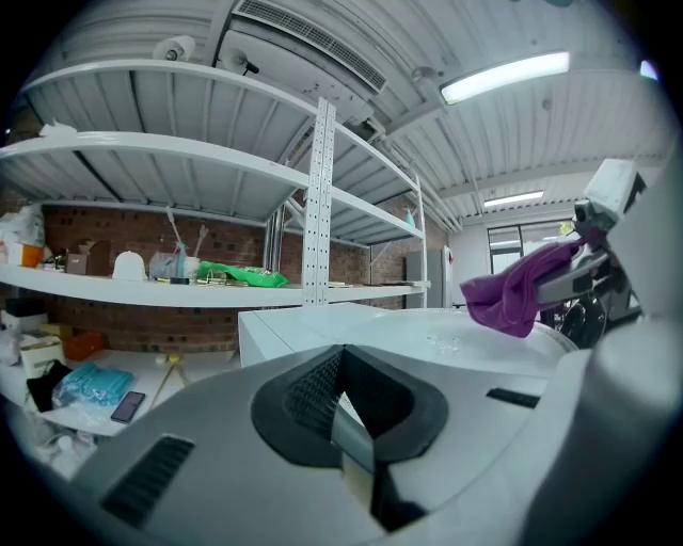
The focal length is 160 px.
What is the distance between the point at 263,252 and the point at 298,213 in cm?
44.5

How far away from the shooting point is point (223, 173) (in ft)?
1.53

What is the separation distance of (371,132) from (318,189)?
1461 mm

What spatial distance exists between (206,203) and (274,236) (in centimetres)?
45.9

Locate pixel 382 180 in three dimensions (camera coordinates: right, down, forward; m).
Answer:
(0.328, -0.713, 1.175)

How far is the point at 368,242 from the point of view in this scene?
5.069 ft

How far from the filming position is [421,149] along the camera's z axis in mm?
1848

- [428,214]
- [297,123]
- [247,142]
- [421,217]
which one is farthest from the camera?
[428,214]

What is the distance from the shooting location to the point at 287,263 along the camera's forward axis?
116.8 centimetres

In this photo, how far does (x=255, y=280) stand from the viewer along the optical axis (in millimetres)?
503

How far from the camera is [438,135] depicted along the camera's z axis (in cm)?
154.4

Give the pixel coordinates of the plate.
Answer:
(448, 346)

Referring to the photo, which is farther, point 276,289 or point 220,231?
point 220,231

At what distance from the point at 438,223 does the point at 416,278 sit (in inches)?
99.92

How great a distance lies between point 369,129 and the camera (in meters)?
1.35

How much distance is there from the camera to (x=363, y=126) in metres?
1.32

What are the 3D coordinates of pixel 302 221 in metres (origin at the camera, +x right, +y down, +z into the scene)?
(-0.167, -0.208, 0.666)

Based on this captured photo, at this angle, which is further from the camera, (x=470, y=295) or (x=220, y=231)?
(x=220, y=231)
